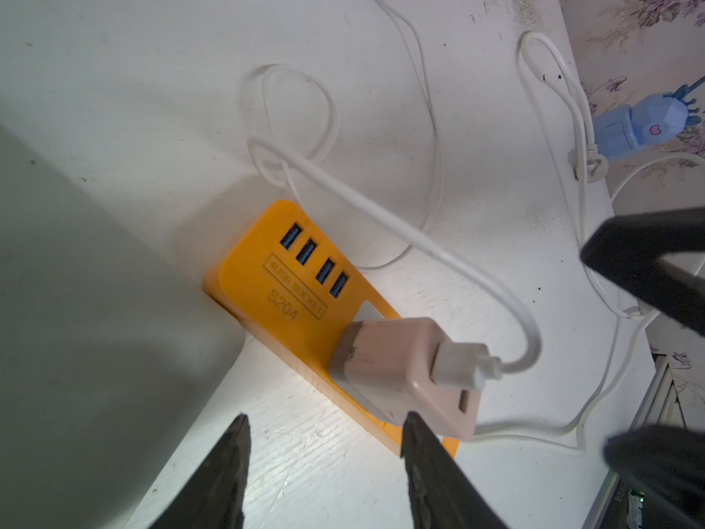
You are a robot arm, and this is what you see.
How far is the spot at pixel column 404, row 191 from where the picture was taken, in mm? 219 mm.
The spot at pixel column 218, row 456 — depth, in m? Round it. 0.07 m.
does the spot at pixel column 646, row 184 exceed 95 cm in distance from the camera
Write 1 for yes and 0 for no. 0
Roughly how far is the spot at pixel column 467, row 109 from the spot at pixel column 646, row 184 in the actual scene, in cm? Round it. 46 cm.
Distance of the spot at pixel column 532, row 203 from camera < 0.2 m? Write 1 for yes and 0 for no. 0
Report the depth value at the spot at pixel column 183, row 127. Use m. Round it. 0.13 m.
